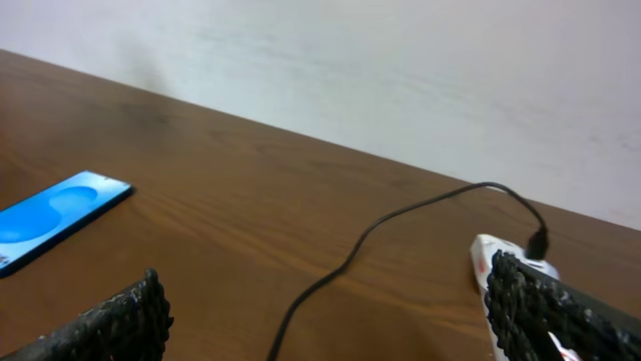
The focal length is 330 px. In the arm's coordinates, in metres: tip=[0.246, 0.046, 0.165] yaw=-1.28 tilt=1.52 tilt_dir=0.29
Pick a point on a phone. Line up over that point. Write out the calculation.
Phone: at (41, 221)
Going straight down, the gripper lands: below the image
Offset right in the image ~ -0.254 m
Offset up in the image ~ 0.196 m
Image right, in the arm's axes = (cos(yaw), sin(yaw)) = (cos(-1.28), sin(-1.28)) = (0.287, -0.958)
Image up, in the arm's axes = (-sin(yaw), cos(yaw)) = (0.958, 0.287)
Move = offset right * image right + offset up * image up = -0.254 * (0.287, -0.958) + 0.196 * (0.958, 0.287) = (0.115, 0.300) m
Goal = tip + move = (0.246, 0.046) + (0.115, 0.300) = (0.361, 0.346) m
Length of the move = sqrt(0.115**2 + 0.300**2) = 0.321 m
Lined up to begin with (within 0.02 m)? 0.321 >= 0.02, so no
